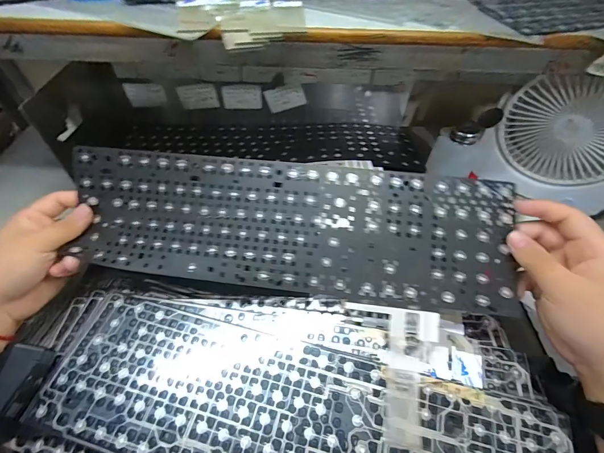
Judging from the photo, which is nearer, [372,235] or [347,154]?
[372,235]

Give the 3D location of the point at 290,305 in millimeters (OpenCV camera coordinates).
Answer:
(-12, 80, 323)

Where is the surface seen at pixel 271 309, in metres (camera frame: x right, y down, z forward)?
(-0.031, 0.084, 0.321)

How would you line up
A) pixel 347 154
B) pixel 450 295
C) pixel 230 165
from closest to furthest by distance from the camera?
pixel 450 295
pixel 230 165
pixel 347 154

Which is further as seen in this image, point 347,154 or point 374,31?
point 347,154

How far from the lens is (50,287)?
1.048 feet

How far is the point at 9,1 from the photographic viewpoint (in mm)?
312

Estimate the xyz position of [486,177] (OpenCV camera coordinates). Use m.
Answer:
(0.299, -0.080, 0.517)

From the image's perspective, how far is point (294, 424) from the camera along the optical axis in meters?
0.261

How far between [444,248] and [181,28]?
0.302m

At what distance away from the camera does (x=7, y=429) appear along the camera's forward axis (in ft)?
0.847

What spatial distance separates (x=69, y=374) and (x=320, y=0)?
0.429m

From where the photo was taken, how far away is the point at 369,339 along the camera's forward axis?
0.980ft

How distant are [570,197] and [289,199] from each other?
435mm

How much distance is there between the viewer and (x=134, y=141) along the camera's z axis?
0.527 m

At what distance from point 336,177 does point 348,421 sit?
0.212 metres

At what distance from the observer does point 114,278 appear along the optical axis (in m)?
0.353

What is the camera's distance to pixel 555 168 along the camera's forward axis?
1.515ft

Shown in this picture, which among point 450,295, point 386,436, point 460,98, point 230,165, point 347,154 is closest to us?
point 386,436

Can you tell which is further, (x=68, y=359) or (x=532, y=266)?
(x=68, y=359)

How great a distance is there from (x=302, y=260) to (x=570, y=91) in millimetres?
403

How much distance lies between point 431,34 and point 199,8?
0.217m

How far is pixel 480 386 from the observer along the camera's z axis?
272mm
